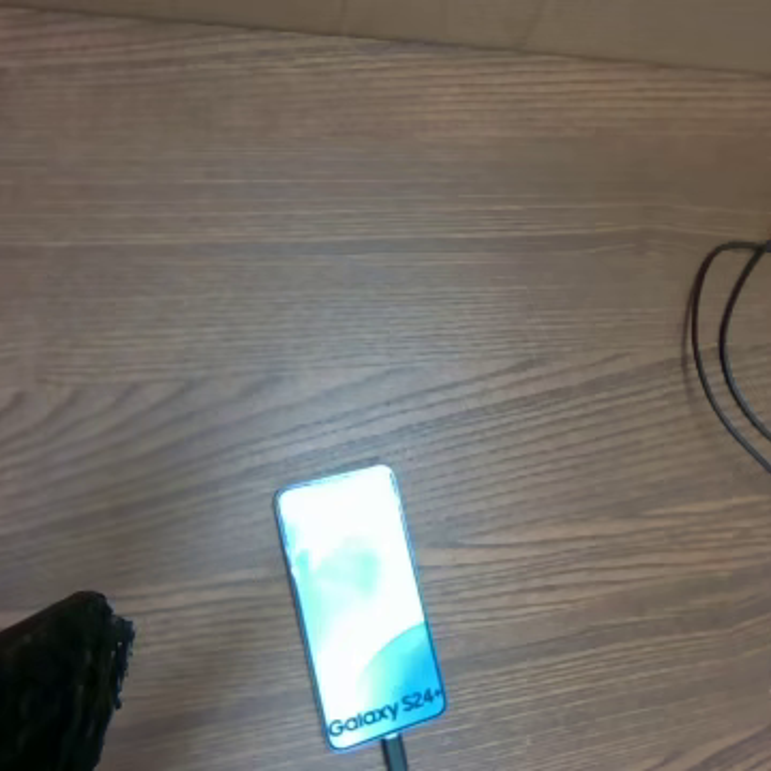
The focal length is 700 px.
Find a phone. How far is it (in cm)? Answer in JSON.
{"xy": [341, 521], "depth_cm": 43.4}
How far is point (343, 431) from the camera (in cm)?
45.4
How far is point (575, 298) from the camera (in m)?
0.529
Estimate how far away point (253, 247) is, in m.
0.462
